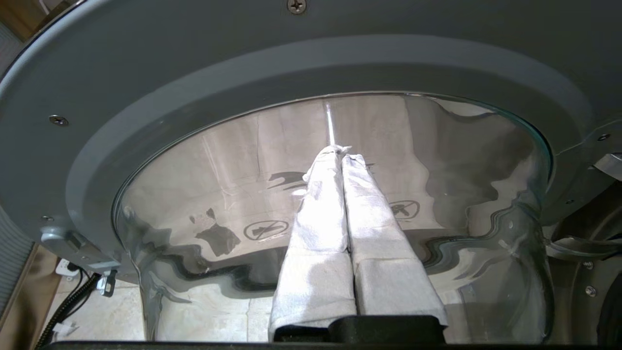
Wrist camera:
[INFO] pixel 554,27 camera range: 163mm
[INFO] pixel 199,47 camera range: 153mm
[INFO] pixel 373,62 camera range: 167mm
